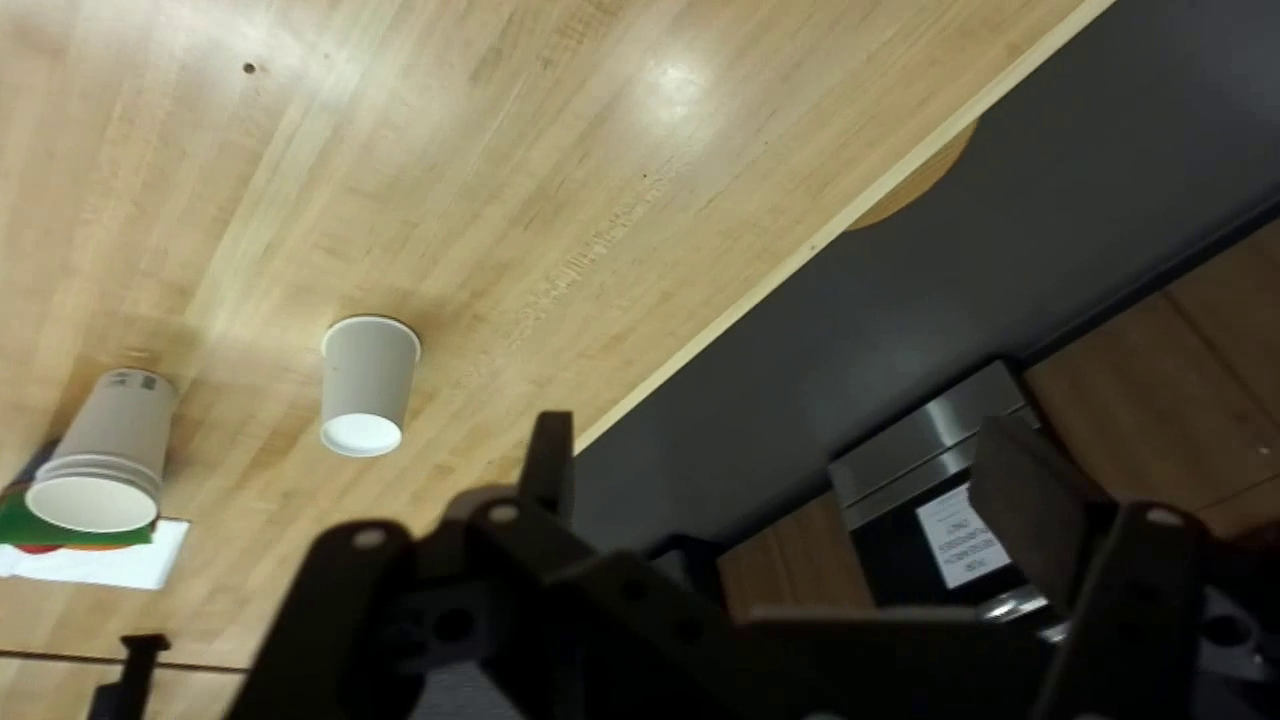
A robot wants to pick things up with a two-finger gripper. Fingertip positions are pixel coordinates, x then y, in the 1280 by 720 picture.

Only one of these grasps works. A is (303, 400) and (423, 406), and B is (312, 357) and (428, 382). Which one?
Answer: A

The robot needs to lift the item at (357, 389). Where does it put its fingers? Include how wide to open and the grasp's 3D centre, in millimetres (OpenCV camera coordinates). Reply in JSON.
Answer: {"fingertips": [[308, 394], [419, 406]], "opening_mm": 81, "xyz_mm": [-213, 31, 566]}

